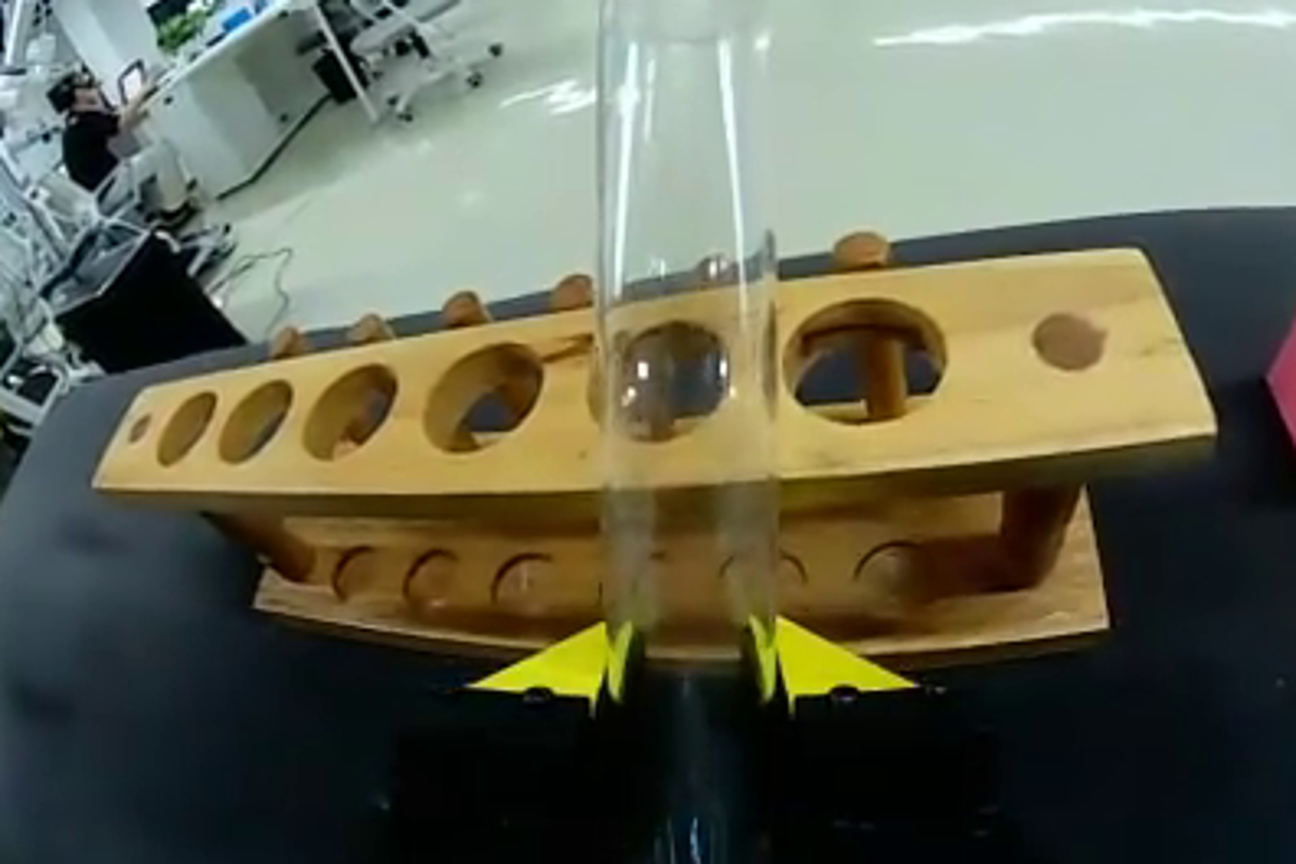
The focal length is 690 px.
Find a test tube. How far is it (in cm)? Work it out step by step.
Location: (685, 253)
Edge pixels: (603, 546), (777, 546)
Size in pixels = 777 − 603 = 174 px
Physical size ≈ 2.3 cm
Distance = focal length × physical size / size in pixels = 690 × 2.3 / 174 = 9.1 cm
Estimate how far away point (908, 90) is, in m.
1.749
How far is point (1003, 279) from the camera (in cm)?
9.2
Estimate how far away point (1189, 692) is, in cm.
11.4
